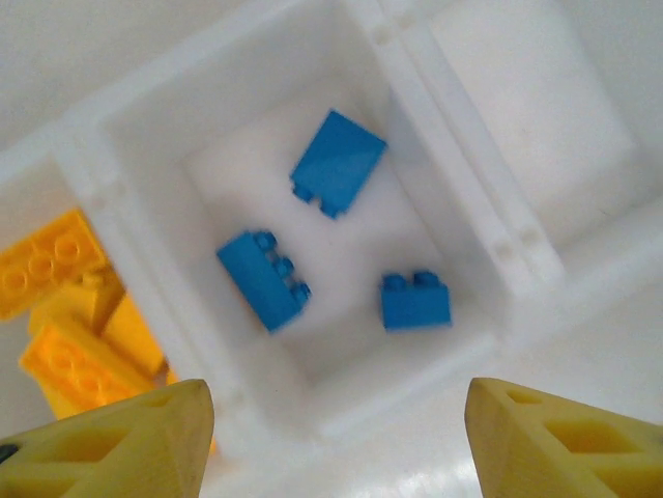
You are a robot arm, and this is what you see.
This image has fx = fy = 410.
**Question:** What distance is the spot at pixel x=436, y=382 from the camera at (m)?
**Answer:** Looks like 0.187 m.

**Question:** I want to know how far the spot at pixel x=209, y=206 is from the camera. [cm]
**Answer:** 22.2 cm or so.

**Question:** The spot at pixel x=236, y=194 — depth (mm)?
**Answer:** It's roughly 221 mm from the lens.

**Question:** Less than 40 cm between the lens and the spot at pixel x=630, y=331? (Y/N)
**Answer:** Y

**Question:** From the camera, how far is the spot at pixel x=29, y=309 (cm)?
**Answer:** Depth: 21.1 cm.

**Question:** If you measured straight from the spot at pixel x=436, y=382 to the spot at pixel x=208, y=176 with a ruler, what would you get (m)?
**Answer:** 0.156 m or so.

